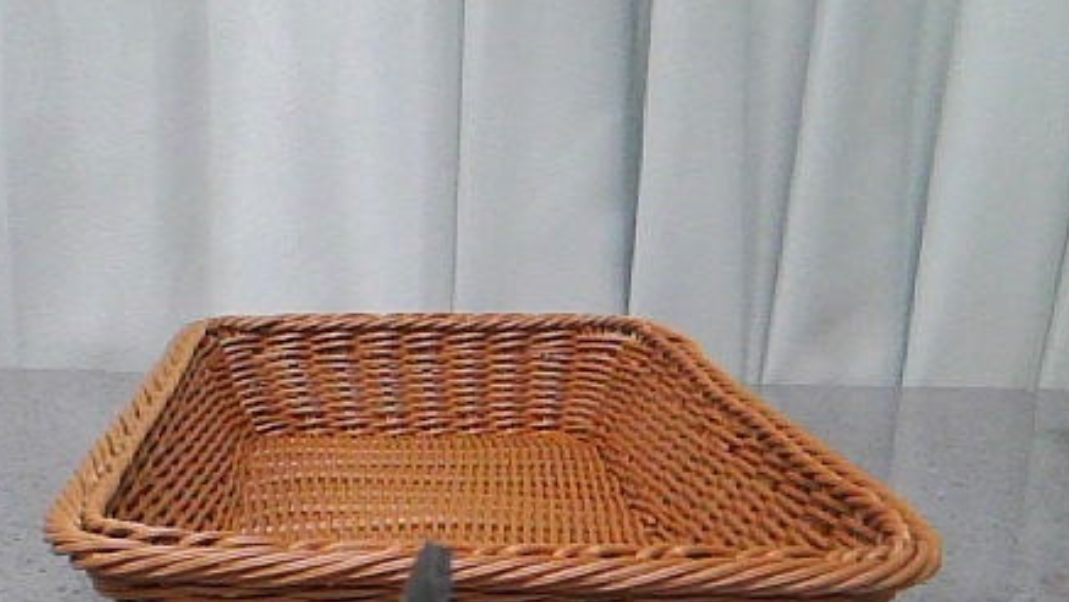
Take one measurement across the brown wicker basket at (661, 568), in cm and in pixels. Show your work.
True size: about 24.0 cm
Edges: (47, 531), (910, 509)
Apparent size = sqrt((910 - 47)^2 + (531 - 509)^2) = 863 px
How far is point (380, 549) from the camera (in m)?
0.302
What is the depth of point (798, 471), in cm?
40.1
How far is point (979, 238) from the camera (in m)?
0.787
